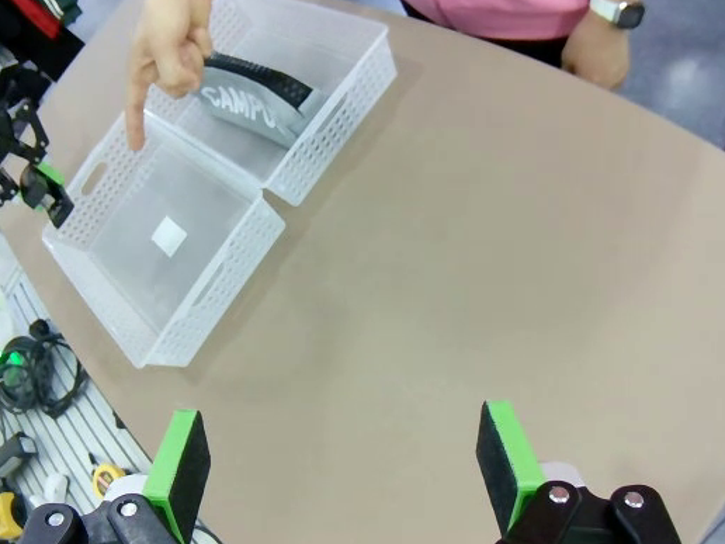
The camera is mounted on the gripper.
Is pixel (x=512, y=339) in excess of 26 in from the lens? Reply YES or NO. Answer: NO
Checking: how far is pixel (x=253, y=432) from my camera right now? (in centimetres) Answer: I'd say 47.8 cm.
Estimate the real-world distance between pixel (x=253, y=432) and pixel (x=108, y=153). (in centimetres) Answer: It's about 40.8 cm.
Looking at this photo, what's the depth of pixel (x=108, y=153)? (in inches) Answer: Its depth is about 23.8 in.
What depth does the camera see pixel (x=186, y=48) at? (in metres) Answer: Pixel (x=186, y=48) sits about 0.389 m away.
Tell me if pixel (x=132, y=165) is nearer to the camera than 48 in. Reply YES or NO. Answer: YES
